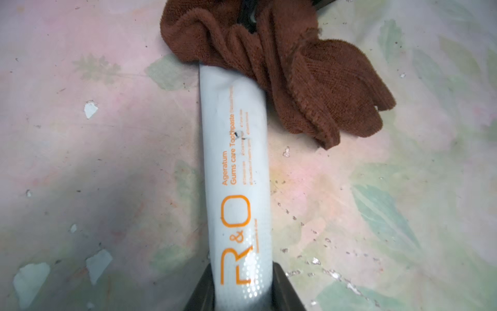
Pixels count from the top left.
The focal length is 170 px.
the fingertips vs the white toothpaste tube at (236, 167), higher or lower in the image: lower
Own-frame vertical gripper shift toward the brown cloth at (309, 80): up
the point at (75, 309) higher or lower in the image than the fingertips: lower
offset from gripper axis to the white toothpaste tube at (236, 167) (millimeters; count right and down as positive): (-4, -45)
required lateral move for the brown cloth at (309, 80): right
